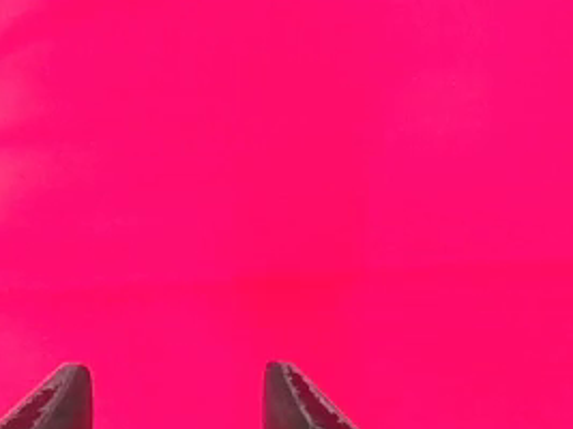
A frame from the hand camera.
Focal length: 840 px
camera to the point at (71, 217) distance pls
8.8 in
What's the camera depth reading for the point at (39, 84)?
8.8 in
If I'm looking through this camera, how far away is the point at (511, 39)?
8.0 in
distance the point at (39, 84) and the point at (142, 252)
2.1 in
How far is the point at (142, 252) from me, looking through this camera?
8.7 in
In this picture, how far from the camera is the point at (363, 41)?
8.2 in
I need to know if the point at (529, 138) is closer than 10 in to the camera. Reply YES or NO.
YES
